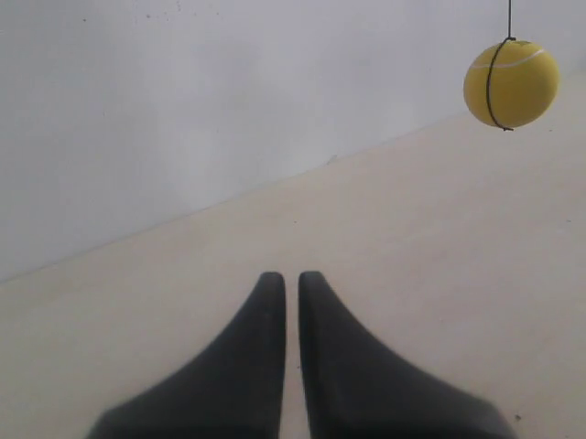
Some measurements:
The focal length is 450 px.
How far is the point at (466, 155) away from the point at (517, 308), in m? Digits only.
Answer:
0.323
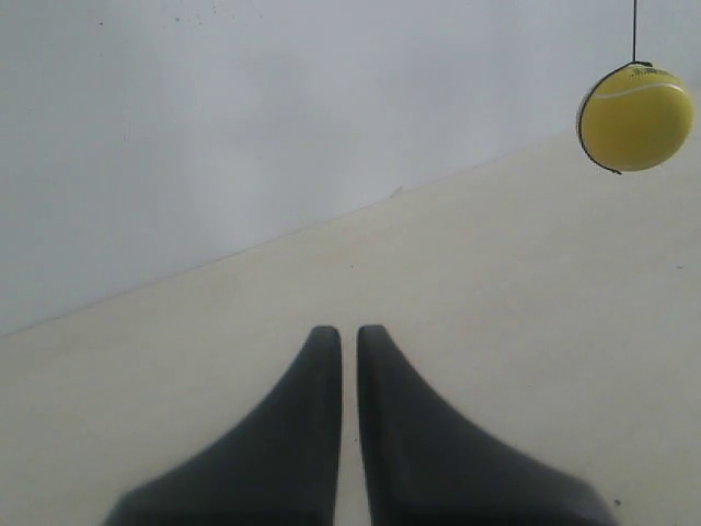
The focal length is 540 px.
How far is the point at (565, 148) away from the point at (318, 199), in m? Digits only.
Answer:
0.364
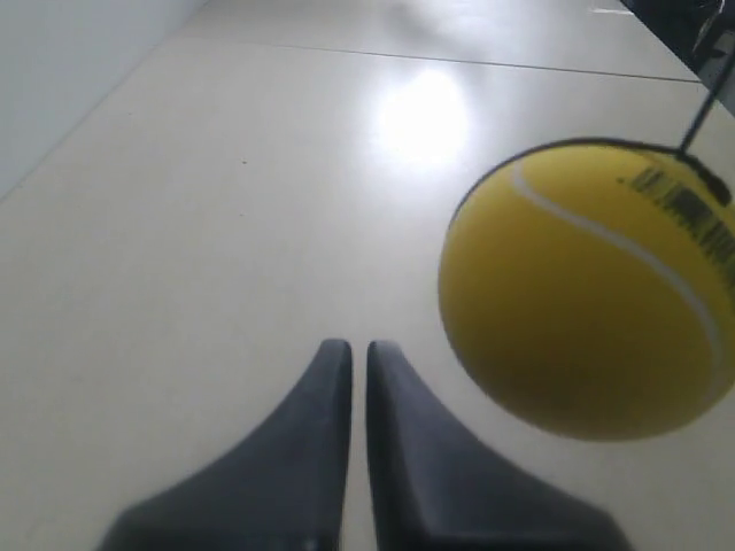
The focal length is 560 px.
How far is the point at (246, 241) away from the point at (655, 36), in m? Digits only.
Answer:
0.710
